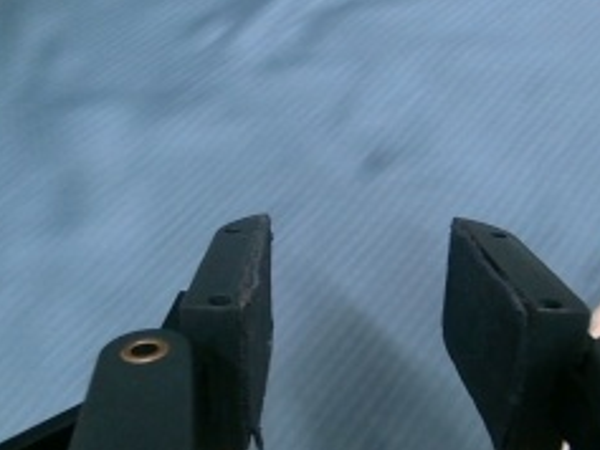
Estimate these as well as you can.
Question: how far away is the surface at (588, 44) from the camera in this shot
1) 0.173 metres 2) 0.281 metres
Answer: 1

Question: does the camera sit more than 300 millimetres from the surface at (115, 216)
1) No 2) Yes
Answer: 1

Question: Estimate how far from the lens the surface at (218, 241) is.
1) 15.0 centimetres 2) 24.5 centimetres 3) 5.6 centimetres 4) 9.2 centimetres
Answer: 4

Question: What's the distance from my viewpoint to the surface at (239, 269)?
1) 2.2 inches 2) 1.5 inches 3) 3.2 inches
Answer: 3

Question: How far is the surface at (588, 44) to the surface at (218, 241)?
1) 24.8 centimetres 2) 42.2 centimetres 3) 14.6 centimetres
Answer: 3

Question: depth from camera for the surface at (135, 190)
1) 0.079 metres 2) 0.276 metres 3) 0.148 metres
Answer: 3

